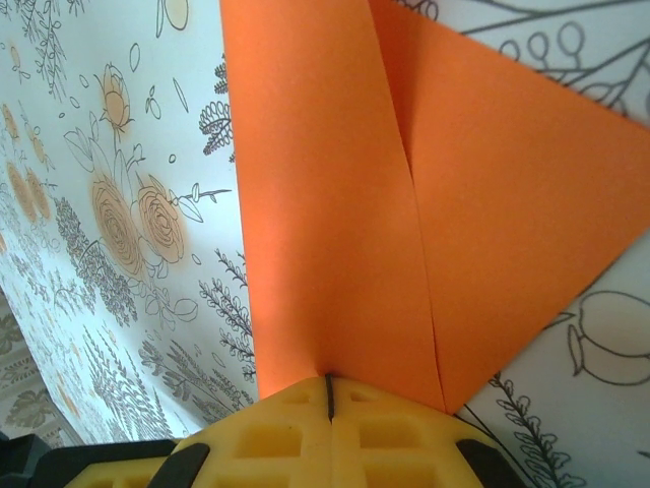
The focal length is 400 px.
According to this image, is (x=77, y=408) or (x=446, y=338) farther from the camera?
(x=77, y=408)

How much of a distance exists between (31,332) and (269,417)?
1.742 ft

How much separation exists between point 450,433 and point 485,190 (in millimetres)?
39

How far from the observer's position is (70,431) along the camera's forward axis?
562 millimetres

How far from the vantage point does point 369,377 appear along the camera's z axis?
81mm

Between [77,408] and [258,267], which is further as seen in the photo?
[77,408]

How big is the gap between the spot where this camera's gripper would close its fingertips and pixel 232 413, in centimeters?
6.4

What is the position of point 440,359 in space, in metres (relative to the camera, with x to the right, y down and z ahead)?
(0.019, 0.020, 0.068)

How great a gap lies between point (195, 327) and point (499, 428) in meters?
0.103

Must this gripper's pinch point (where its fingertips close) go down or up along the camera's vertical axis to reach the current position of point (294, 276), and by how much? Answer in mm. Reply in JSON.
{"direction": "up", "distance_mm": 29}

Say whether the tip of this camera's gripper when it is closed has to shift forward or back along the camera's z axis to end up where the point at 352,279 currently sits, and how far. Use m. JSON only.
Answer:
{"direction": "back", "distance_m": 0.020}

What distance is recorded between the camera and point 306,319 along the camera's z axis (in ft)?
0.277

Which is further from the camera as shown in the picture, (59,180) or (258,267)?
(59,180)

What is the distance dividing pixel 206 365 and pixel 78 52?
0.112 meters

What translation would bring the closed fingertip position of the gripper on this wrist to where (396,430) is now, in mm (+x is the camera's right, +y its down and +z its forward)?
(11, -2, -23)

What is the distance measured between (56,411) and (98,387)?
1.638ft

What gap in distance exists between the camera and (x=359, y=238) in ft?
0.226

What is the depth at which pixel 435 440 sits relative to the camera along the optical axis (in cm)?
6.2

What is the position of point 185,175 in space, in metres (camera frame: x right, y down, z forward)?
(-0.038, -0.018, 0.106)

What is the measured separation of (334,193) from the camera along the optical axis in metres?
0.068

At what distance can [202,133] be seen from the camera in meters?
0.094

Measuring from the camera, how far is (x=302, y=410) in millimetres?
73

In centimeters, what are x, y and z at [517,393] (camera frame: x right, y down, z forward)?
(3.0, 2.3, 6.2)

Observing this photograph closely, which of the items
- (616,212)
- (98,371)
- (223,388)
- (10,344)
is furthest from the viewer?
(10,344)

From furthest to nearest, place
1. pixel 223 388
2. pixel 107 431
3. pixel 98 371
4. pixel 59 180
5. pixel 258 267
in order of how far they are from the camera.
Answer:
1. pixel 107 431
2. pixel 98 371
3. pixel 59 180
4. pixel 223 388
5. pixel 258 267

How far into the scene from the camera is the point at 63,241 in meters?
0.220

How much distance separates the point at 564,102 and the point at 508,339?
0.109 ft
